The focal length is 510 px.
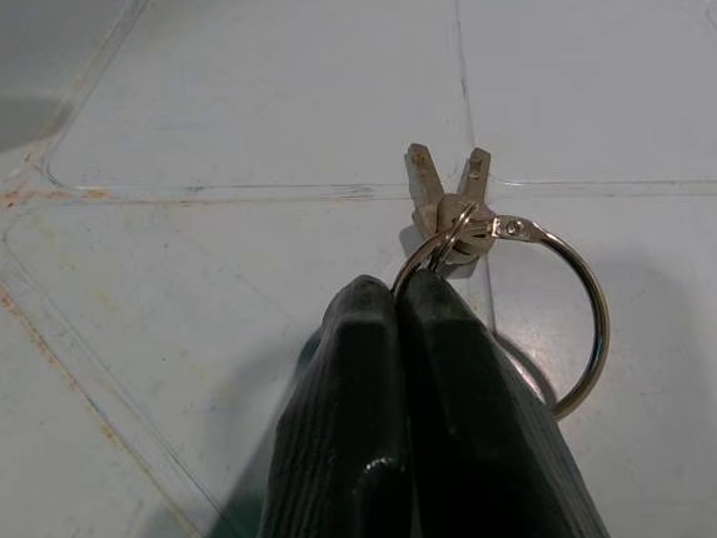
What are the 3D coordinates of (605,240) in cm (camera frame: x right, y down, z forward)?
(6.1, -0.7, 12.6)

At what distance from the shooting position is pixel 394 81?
0.512 feet

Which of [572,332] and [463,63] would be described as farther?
[463,63]

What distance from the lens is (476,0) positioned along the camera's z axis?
0.189 m

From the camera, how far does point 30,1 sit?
162 millimetres

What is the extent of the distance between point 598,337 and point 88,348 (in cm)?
10.3

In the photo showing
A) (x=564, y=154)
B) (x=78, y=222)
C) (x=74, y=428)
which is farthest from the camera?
(x=564, y=154)

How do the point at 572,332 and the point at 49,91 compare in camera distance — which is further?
the point at 49,91

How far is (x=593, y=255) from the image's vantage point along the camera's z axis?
12.2 cm

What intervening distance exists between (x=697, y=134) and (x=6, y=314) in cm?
19.0

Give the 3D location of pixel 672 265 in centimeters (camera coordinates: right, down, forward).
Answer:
(7.7, -0.1, 12.3)

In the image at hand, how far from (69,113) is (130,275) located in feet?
0.190

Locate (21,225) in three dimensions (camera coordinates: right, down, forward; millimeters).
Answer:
(-75, -10, 114)

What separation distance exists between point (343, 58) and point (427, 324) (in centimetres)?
10.9

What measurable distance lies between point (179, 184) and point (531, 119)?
102mm

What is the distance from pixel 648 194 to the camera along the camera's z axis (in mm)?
138

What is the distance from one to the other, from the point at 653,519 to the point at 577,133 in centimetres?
10.5

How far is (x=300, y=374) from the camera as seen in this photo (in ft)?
0.327

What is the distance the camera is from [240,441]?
91 mm

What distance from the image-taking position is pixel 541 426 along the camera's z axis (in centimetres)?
6.7

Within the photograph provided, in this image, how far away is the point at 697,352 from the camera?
110 mm

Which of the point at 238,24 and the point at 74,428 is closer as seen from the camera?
the point at 74,428

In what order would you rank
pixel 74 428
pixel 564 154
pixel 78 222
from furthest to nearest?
pixel 564 154 → pixel 78 222 → pixel 74 428
